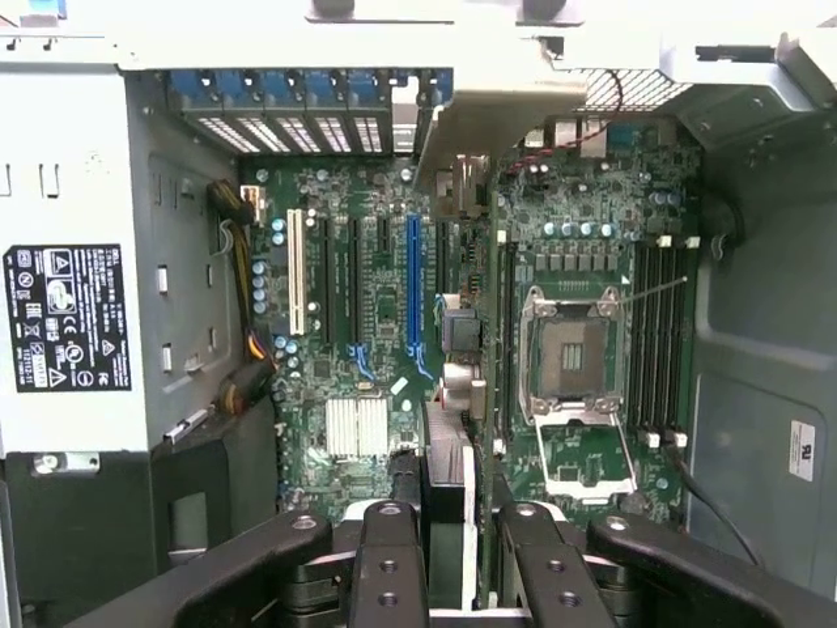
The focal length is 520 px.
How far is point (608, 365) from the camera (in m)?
0.379
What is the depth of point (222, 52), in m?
0.208
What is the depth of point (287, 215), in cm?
34.6
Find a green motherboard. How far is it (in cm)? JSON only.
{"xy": [356, 264], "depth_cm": 36.2}
